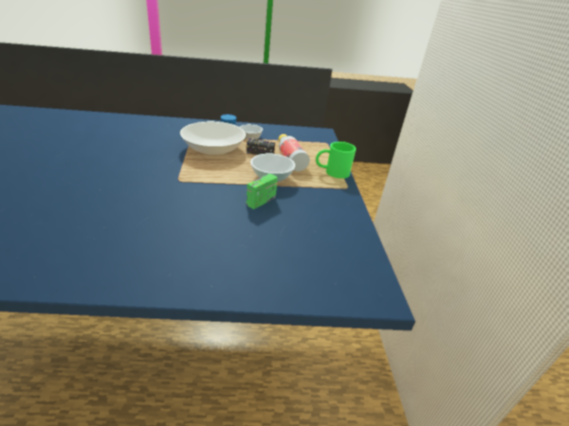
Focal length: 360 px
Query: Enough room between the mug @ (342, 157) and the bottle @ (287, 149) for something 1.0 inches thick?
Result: No.
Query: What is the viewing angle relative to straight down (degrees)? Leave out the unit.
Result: 57
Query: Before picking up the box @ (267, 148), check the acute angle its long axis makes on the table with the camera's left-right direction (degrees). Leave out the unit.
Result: 11
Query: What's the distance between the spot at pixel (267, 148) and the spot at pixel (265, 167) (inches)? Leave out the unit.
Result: 3.7
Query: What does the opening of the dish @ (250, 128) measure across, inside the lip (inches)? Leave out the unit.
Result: 2.7
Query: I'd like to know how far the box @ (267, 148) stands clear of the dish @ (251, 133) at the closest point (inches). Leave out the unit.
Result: 2.6
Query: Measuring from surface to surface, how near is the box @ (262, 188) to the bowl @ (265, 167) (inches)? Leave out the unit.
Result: 1.1
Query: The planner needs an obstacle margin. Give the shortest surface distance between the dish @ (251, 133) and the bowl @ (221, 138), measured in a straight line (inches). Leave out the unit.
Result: 1.5
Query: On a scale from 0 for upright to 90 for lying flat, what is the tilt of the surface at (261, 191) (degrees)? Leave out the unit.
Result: 1
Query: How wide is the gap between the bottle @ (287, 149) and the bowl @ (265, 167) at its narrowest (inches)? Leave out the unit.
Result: 0.4
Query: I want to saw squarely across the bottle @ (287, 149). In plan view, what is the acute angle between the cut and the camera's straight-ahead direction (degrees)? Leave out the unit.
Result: 73
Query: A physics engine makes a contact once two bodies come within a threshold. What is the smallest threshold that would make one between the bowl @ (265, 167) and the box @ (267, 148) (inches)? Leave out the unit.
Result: 2.7
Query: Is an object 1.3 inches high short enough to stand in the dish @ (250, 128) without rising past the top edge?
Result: No.
